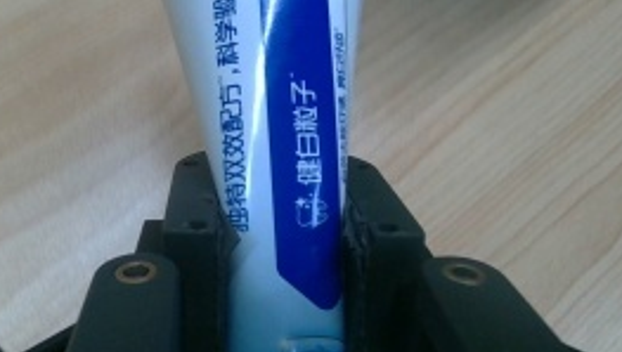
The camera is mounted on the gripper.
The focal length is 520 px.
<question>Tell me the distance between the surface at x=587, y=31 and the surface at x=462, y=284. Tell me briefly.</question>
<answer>roughly 7.2 in</answer>
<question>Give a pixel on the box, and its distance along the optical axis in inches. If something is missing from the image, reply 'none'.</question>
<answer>none</answer>
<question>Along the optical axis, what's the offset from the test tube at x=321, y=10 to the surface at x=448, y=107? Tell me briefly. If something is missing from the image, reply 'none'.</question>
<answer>none</answer>
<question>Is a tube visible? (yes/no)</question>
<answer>Yes.</answer>
